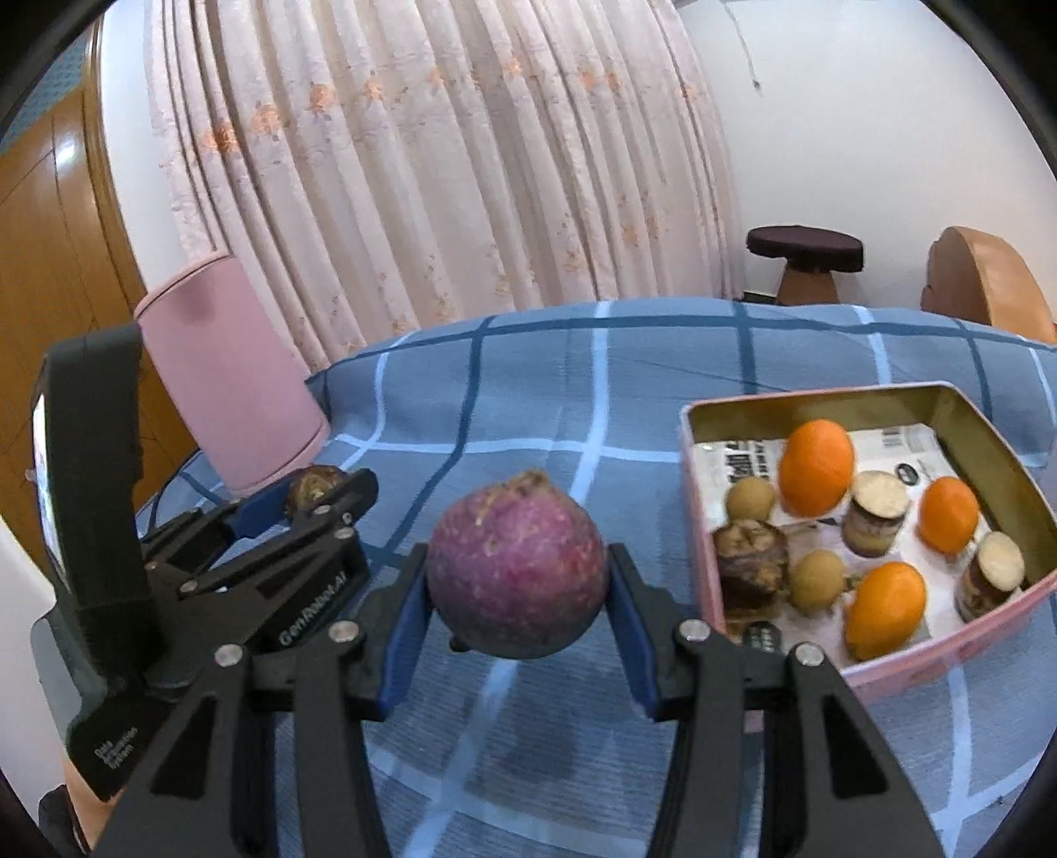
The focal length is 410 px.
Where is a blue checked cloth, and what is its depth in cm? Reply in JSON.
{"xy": [497, 758], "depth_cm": 12.3}
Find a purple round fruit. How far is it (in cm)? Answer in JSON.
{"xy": [515, 561], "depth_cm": 8.6}
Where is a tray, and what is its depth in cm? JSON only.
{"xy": [758, 418], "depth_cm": 19.3}
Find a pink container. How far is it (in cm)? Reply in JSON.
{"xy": [229, 373], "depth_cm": 29.0}
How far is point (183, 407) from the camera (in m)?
0.288
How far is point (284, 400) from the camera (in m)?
0.341
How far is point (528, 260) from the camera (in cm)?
121.3
